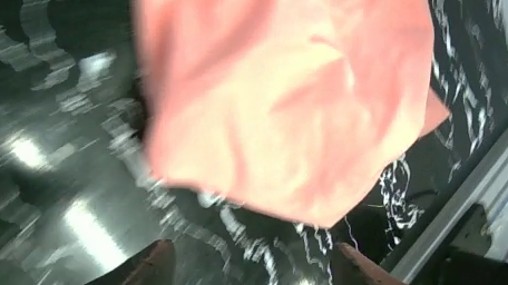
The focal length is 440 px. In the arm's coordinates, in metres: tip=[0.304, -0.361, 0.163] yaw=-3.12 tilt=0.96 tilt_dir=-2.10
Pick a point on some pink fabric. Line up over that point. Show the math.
Pink fabric: at (286, 39)
Spot straight below the gripper: (110, 212)
Gap right in the picture ~ 0.096 m
Gap up in the picture ~ 0.109 m
Picture right, in the arm's axes = (cos(yaw), sin(yaw)) = (cos(-3.12), sin(-3.12)) = (-1.000, -0.022)
Picture up, in the arm's axes = (-sin(yaw), cos(yaw)) = (0.022, -1.000)
Move = gap right * picture right + gap up * picture up = 0.096 * (-1.000, -0.022) + 0.109 * (0.022, -1.000) = (-0.094, -0.111) m
New position = tip + move = (0.304, -0.361) + (-0.094, -0.111) = (0.210, -0.472) m
Length of the move = sqrt((-0.094)**2 + (-0.111)**2) = 0.145 m
Lined up to begin with (within 0.02 m)? 0.145 >= 0.02, so no
